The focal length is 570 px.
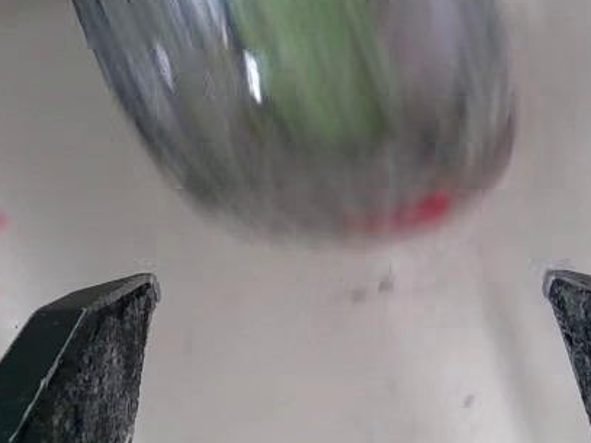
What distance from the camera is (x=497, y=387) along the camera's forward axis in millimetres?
152

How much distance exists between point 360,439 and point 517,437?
43 mm

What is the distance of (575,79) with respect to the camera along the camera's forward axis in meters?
0.154

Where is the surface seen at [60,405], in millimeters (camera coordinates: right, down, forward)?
(-27, 21, 63)

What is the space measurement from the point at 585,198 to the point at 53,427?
5.58 inches

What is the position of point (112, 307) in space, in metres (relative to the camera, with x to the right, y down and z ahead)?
(-0.027, 0.012, 0.081)

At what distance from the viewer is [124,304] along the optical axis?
86 millimetres

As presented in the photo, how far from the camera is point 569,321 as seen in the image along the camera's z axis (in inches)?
3.66

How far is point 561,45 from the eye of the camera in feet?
0.508

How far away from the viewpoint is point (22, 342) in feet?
0.224

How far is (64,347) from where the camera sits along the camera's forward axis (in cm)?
6.6

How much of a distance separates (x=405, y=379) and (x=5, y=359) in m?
0.115

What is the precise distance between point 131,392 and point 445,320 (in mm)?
95

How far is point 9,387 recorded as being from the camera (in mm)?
62

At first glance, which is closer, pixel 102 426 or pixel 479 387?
pixel 102 426

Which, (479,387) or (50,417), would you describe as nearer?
(50,417)

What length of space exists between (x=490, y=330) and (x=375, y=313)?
0.032 meters

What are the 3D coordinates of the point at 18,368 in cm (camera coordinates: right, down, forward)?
(-3.2, 1.7, 6.4)

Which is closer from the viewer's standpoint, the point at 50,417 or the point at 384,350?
the point at 50,417

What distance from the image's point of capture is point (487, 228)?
15.4 centimetres

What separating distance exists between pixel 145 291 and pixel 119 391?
2.0 cm
